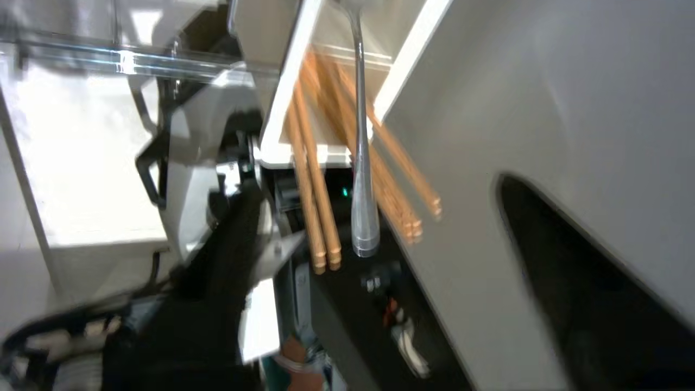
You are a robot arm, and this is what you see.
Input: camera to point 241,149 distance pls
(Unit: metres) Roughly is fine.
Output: About 0.68 m
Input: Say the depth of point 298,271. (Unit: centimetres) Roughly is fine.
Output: About 43 cm
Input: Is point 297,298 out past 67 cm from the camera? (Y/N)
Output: N
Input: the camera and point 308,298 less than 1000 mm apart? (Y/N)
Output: Y
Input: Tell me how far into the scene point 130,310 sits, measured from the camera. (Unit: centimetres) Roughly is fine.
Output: About 38 cm
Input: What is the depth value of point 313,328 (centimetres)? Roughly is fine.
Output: About 48 cm
